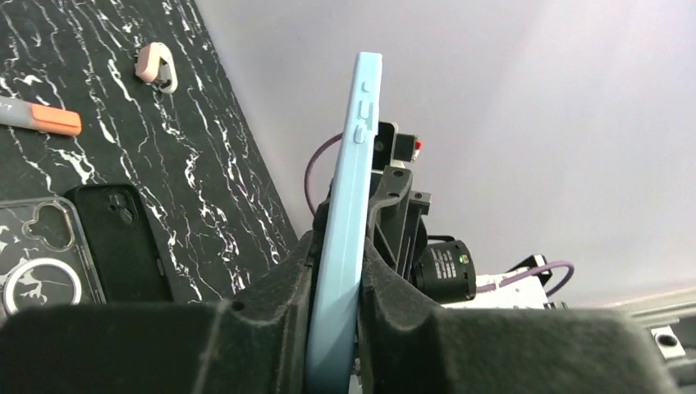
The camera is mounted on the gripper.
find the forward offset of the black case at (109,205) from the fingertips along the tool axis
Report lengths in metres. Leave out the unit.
0.142

